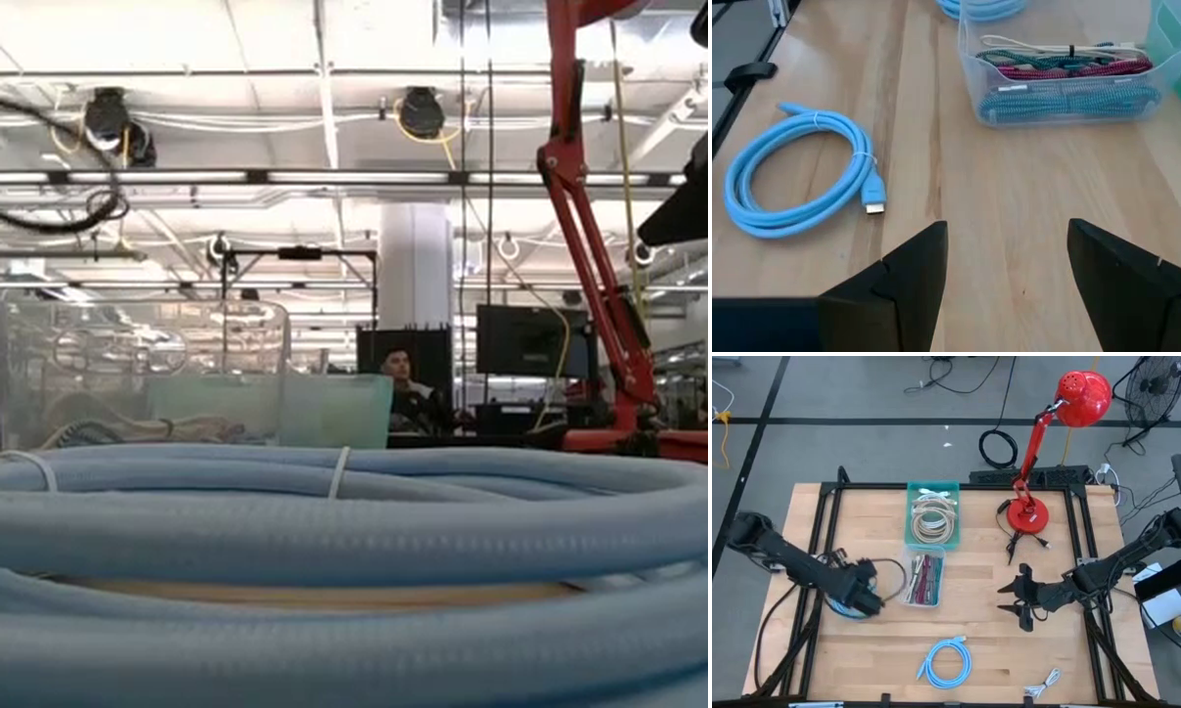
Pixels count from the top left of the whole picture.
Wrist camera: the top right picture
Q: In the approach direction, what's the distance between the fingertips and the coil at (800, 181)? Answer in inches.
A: 7.0 in from the fingertips.
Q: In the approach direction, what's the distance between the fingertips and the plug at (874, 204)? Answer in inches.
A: 5.6 in from the fingertips.
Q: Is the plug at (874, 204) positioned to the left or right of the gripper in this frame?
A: The answer is left.
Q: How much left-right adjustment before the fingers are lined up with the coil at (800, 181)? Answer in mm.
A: 175 mm to the left.
